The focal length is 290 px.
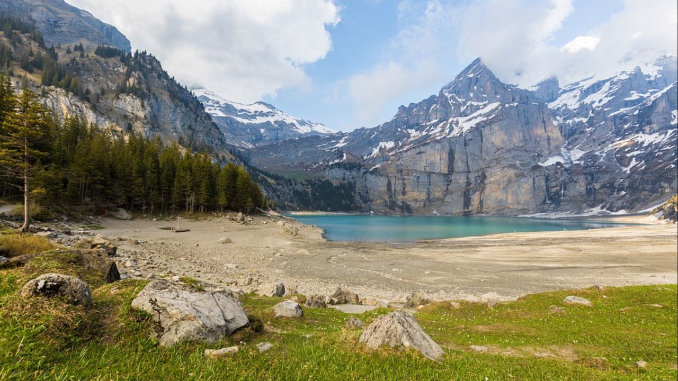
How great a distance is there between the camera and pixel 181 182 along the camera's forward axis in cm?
7694

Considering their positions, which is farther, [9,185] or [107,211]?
[107,211]

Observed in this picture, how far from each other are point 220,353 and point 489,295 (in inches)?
958

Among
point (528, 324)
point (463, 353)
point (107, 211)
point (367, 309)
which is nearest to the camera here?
point (463, 353)

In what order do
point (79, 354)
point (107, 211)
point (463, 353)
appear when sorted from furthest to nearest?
point (107, 211), point (463, 353), point (79, 354)

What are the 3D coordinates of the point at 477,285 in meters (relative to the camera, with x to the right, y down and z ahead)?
(14.00, 9.61, 29.08)

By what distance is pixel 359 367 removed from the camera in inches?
262

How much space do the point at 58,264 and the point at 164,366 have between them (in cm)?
746

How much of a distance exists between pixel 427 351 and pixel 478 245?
58466mm

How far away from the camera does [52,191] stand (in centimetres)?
4331

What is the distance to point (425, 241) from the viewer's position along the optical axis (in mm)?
66500

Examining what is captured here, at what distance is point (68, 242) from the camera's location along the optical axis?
23.8 metres

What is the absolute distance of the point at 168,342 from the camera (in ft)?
21.5

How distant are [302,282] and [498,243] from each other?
53285mm

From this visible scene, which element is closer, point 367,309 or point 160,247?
point 367,309

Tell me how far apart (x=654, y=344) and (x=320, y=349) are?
44.9 feet

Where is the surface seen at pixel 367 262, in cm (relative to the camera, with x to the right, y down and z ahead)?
(396, 984, 3944)

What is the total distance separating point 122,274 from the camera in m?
17.2

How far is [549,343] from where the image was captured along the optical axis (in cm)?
1180

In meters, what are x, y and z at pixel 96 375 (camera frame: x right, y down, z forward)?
(-4.00, 3.05, 4.74)

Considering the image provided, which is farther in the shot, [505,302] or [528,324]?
[505,302]

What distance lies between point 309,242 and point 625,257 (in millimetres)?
53041

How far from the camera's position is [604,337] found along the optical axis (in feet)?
40.2
